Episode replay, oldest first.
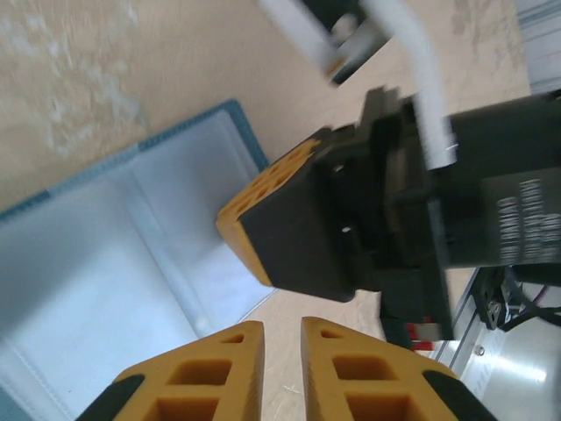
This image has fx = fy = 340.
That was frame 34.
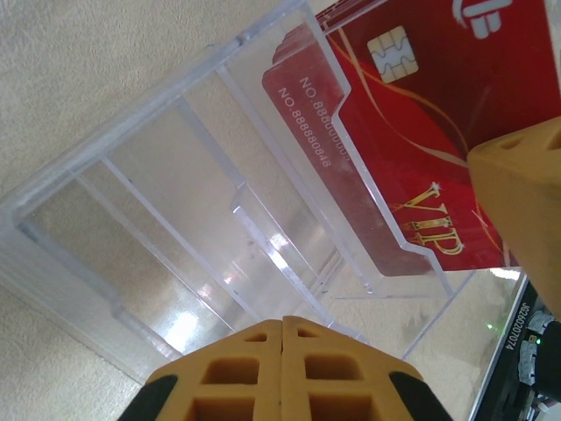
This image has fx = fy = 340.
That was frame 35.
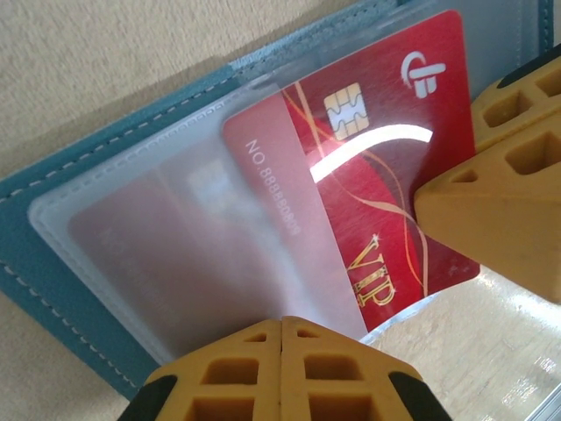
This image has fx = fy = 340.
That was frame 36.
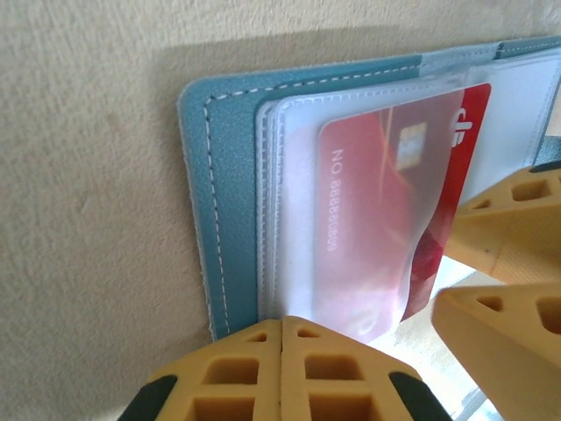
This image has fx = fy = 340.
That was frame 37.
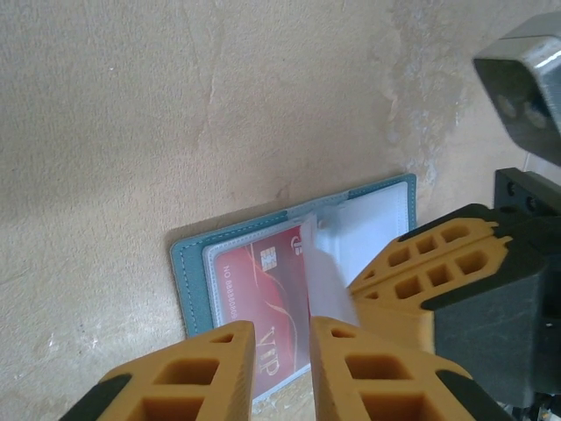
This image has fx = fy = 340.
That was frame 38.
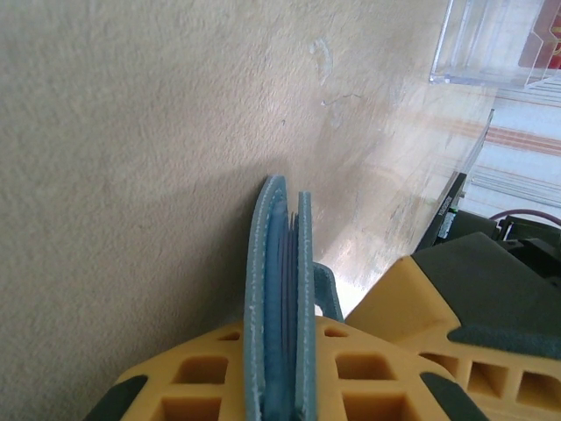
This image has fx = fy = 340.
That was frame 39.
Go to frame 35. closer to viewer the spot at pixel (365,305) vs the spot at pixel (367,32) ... The spot at pixel (367,32)
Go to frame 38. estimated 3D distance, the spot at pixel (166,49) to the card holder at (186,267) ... 0.09 metres
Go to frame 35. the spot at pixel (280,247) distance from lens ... 0.14 metres
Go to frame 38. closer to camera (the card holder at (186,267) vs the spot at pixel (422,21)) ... The card holder at (186,267)
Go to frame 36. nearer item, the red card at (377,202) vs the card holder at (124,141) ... The card holder
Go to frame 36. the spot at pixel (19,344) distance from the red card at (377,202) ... 0.09 metres
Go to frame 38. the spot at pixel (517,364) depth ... 0.12 metres
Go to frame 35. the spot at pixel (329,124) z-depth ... 0.10 metres
